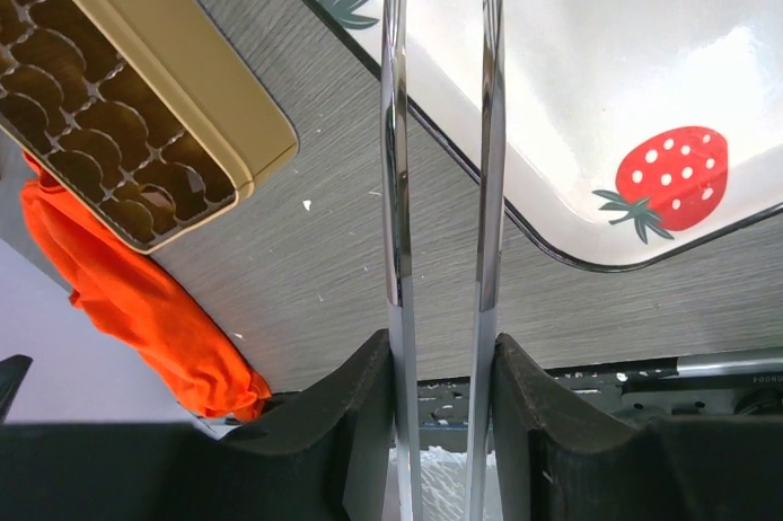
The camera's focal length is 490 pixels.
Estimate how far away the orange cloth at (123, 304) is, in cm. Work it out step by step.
True span: about 9.3 cm
Endpoints: (101, 330), (158, 267)
Span in pixels = sqrt((158 - 101)^2 + (330 - 267)^2) = 85 px
Depth = focal length * true span / span in pixels = 490 * 9.3 / 85 = 53.6 cm
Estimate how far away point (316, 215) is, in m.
0.354
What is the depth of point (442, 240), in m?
0.318
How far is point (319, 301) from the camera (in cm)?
43.4
